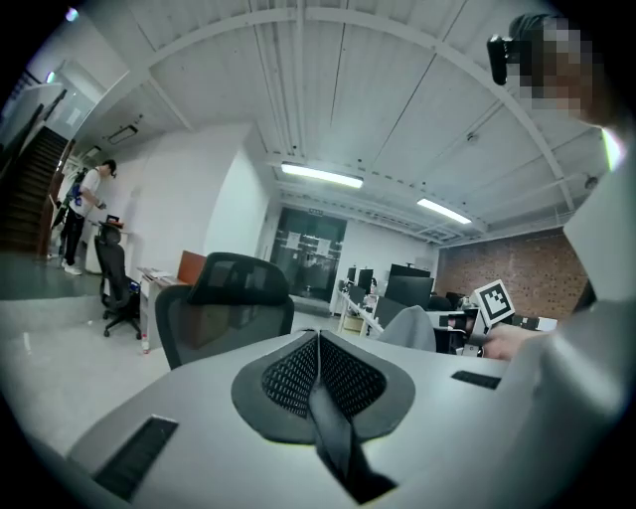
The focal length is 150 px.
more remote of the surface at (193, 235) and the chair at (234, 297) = the surface at (193, 235)
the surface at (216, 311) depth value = 36 centimeters
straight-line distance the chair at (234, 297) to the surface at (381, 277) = 411 centimeters
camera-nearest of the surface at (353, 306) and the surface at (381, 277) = the surface at (353, 306)
